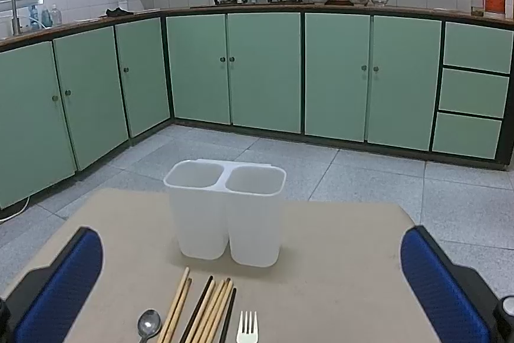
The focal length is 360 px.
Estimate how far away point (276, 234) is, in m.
0.454
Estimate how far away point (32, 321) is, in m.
0.067
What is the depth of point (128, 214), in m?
0.589
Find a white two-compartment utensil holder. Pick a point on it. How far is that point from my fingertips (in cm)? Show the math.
Where the fingertips would meet: pixel (255, 230), depth ≈ 12.9 cm
White two-compartment utensil holder: pixel (219, 201), depth ≈ 43.7 cm
Forward = object depth - fingertip depth = 43.7 - 12.9 = 30.8 cm
Right of the fingertips ≈ -4.1 cm
Down from the fingertips ≈ 4.9 cm
Distance = √(forward² + right² + down²) = √(30.8² + (-4.1)² + 4.9²) = 31.5 cm
